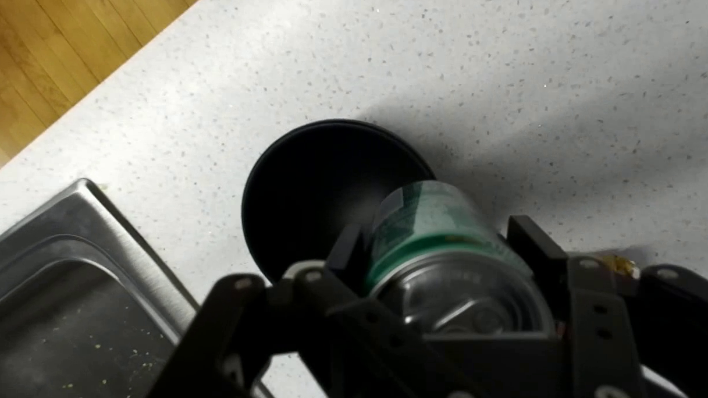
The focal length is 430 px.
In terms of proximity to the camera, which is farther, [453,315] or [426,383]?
[453,315]

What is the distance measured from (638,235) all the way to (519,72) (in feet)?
0.454

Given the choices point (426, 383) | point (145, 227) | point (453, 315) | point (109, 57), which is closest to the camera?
point (426, 383)

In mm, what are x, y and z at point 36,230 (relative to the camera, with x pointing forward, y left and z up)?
(344, 255, -26)

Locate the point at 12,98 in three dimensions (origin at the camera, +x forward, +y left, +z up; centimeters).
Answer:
(130.2, 103.8, 30.7)

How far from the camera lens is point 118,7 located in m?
1.187

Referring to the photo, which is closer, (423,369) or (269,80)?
(423,369)

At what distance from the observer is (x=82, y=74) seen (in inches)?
49.44

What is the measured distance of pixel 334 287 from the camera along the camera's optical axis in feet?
0.382

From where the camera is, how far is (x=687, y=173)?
27.3 centimetres

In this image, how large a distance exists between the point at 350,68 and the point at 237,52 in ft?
0.252

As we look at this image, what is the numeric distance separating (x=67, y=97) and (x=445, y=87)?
1.381m

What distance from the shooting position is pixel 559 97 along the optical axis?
0.883 feet

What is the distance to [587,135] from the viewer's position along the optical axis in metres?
0.274

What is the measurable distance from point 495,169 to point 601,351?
21.5 centimetres

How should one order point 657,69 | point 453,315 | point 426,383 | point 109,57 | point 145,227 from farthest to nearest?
point 109,57
point 145,227
point 657,69
point 453,315
point 426,383

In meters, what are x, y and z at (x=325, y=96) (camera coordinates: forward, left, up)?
(0.287, 0.019, 0.069)

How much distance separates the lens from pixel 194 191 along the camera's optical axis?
31.9 centimetres

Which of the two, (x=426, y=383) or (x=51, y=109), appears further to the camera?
(x=51, y=109)

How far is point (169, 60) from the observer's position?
29.3 centimetres

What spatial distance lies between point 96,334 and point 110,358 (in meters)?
0.026

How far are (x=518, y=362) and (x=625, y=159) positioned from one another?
23.9 cm

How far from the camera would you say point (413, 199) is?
168mm
